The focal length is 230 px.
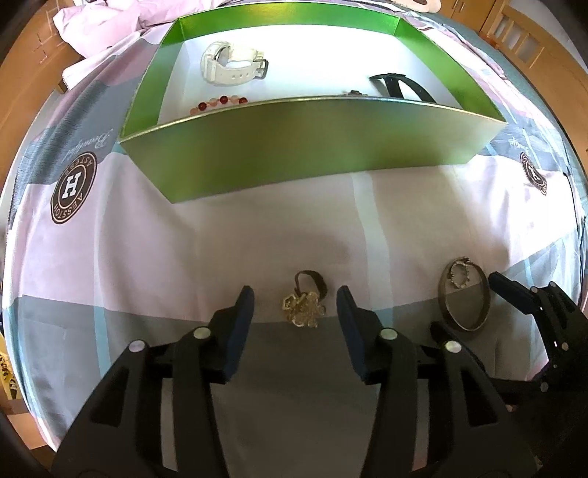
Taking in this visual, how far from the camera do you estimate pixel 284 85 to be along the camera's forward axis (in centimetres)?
18.7

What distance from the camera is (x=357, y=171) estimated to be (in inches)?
6.27

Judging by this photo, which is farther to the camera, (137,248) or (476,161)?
(476,161)

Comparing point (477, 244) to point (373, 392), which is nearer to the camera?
point (373, 392)

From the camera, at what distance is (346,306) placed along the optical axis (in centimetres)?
9.7

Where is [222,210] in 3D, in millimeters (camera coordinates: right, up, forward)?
(-47, 16, 145)

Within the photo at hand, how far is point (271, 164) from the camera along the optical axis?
0.130 m

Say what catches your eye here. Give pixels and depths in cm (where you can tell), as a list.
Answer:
- gold metal flower ring (304,309)
- white plastic watch (230,66)
- shiny green cardboard box (312,143): 11.9 cm
- soft cloth bed sheet (257,235): 14.1 cm

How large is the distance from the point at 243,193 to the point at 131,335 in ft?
0.421

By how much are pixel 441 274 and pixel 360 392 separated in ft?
0.332

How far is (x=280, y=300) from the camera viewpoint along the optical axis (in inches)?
5.11

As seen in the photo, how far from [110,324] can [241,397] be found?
0.106m

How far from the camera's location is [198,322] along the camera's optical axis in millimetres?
122

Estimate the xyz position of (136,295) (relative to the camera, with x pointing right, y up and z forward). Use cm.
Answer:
(-10.6, -4.2, 12.2)

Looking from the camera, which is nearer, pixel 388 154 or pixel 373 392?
pixel 373 392

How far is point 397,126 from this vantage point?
0.369 feet

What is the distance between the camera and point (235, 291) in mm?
130

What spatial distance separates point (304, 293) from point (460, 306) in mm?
125
